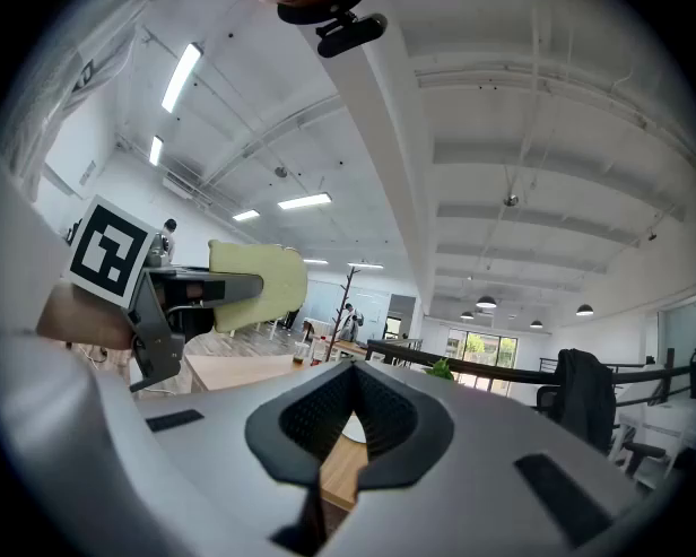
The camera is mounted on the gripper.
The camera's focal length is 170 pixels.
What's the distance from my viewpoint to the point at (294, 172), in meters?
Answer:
About 3.28 meters.
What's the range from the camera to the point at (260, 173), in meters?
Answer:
About 3.46 meters.
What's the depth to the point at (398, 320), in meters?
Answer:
About 5.62 meters.
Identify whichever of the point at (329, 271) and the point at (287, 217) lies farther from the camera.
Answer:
The point at (329, 271).
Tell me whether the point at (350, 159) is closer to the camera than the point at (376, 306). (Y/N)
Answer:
Y.
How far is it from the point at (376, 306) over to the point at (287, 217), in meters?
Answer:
About 4.25 meters.
